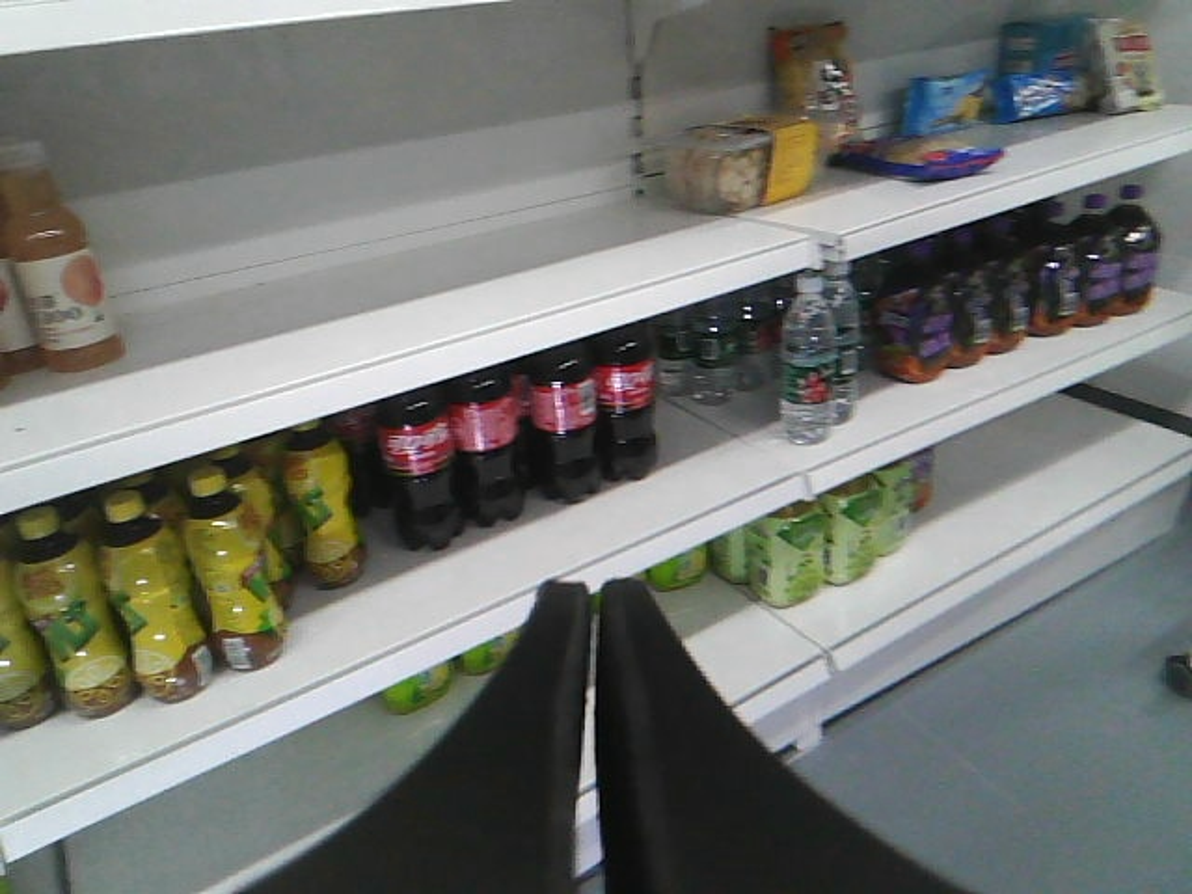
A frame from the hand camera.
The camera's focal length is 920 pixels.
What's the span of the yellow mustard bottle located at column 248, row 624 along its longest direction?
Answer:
around 20.1 centimeters
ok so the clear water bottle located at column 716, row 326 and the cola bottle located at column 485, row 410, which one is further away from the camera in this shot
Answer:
That would be the clear water bottle.
